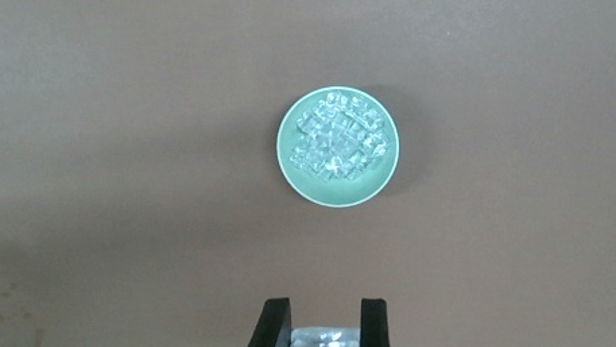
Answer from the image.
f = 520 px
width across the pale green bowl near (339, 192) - 13.4 cm
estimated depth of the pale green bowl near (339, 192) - 59.6 cm
